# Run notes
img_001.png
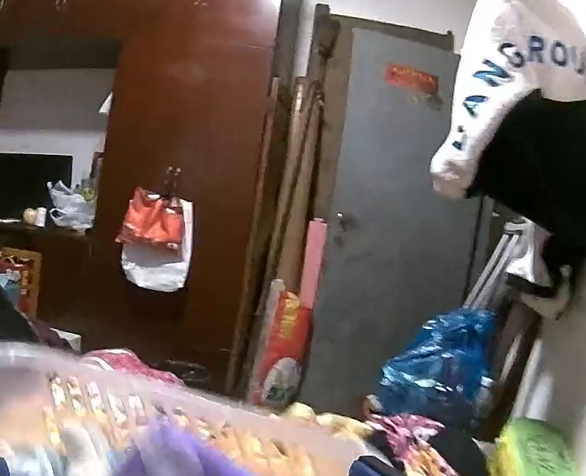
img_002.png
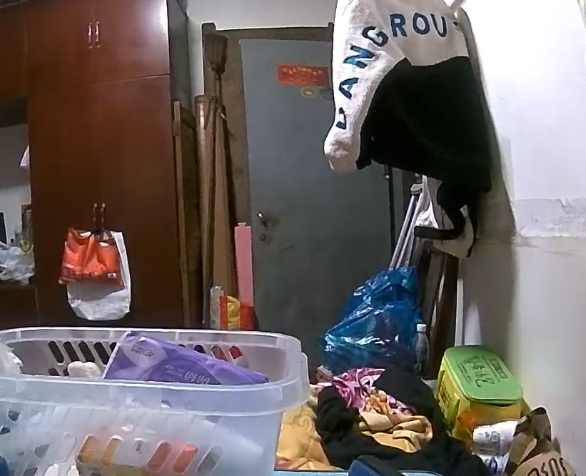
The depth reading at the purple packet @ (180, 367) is 0.38 metres.
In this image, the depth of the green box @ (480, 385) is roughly 1.15 metres.
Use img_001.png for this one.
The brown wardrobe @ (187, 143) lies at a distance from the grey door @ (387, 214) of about 1.02 metres.
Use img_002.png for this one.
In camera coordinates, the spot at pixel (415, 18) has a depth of 1.44 metres.
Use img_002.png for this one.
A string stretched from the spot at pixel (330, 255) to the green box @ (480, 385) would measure 1.72 metres.
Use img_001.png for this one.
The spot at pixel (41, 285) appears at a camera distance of 2.53 metres.
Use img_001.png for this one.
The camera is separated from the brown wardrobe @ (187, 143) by 2.42 metres.
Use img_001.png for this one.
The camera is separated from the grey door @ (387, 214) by 2.63 metres.
